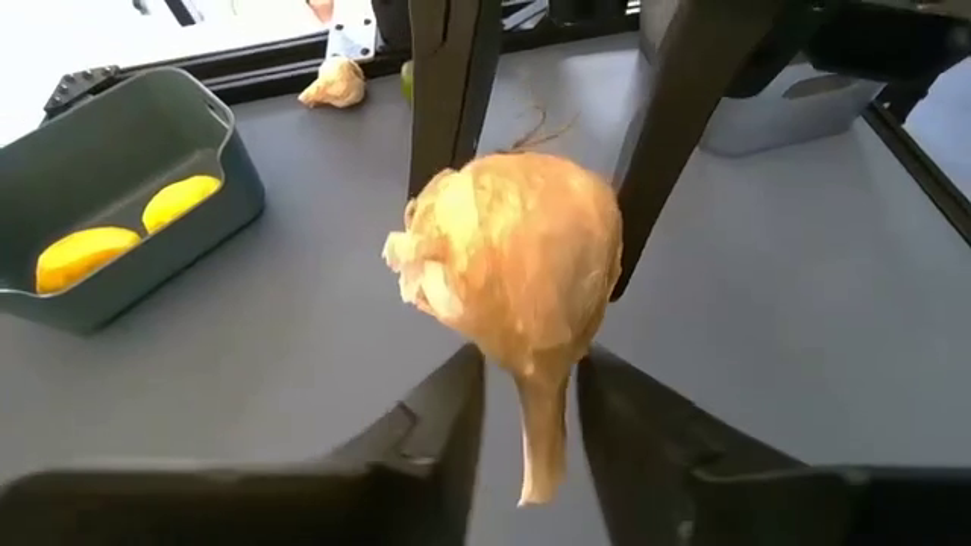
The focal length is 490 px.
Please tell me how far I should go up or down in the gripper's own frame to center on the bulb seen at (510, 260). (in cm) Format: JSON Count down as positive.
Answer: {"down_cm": -3.1}
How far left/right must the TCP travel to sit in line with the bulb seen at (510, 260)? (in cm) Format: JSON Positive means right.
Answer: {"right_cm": -0.7}
